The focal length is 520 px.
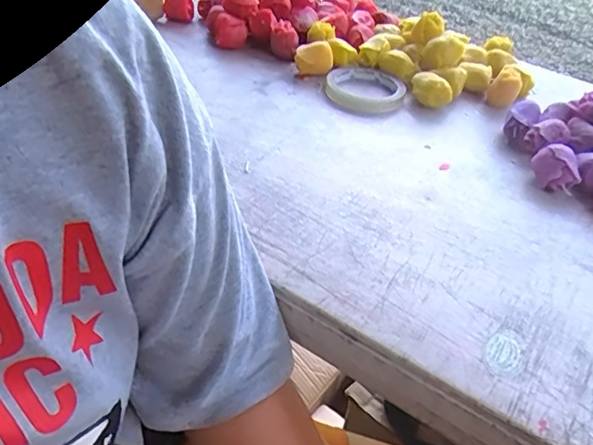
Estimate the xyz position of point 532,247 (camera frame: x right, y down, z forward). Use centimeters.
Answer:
(19.1, 2.0, 42.0)

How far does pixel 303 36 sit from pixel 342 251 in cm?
36.2

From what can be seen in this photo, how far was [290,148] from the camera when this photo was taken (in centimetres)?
49.9

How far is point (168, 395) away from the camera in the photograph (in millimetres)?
345

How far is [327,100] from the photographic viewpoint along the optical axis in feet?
1.907

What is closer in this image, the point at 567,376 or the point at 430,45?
the point at 567,376

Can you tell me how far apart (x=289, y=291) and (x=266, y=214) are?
0.079m

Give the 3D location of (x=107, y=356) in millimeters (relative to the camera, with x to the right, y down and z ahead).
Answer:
(-99, 70, 270)

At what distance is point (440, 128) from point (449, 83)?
58mm

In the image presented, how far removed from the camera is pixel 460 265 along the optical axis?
1.307 ft

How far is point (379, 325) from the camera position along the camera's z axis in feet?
1.153

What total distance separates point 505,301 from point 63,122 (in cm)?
31.2

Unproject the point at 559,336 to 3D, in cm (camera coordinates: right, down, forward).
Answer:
(18.0, 7.8, 35.6)

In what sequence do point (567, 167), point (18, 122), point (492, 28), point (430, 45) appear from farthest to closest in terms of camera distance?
point (492, 28), point (430, 45), point (567, 167), point (18, 122)

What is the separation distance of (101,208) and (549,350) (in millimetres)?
295

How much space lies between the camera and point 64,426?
24.1 cm

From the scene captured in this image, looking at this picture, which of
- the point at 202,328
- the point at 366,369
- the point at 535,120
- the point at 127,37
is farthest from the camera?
the point at 535,120

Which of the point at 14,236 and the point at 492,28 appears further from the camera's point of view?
the point at 492,28

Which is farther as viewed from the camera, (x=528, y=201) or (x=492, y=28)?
(x=492, y=28)

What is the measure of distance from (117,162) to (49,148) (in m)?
0.026

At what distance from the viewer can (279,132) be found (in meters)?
0.521

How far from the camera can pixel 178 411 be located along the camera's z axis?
1.103 feet

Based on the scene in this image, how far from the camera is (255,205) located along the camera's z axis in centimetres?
42.7
